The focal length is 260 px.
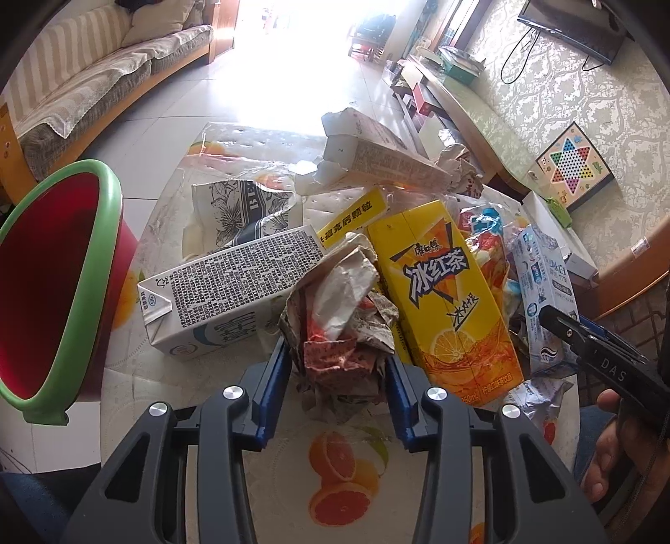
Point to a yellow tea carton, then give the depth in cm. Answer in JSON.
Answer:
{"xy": [448, 293], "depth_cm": 14.1}

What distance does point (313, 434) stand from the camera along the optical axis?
5.75 inches

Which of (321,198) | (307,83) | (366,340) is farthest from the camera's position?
(307,83)

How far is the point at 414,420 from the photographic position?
0.229ft

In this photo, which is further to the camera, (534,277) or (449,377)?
(534,277)

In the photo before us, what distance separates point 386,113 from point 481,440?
5.884ft

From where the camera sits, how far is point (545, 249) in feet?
0.644

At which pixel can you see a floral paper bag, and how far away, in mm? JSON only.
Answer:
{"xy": [238, 209], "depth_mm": 168}

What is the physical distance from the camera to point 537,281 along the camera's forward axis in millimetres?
185

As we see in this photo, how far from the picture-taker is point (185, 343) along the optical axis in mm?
120

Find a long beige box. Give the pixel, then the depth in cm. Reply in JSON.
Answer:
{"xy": [377, 154], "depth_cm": 15.0}

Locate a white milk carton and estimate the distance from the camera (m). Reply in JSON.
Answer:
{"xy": [226, 293], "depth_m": 0.122}

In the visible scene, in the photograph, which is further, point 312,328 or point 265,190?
point 265,190

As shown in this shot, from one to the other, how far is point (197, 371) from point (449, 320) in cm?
16.0

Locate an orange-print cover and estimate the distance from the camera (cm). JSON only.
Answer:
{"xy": [339, 473], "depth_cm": 13.6}

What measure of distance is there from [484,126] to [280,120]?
2.997 feet

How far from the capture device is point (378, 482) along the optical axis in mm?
137

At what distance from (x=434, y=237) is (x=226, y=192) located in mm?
144

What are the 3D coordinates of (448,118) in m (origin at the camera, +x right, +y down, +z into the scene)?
(0.533, -0.774, 0.956)

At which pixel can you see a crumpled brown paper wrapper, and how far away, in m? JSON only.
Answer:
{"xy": [341, 330], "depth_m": 0.092}

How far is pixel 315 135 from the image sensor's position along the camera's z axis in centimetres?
29.2

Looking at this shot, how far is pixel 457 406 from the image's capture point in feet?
0.225

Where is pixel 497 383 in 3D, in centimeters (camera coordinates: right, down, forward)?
(9.2, 5.7, 11.7)
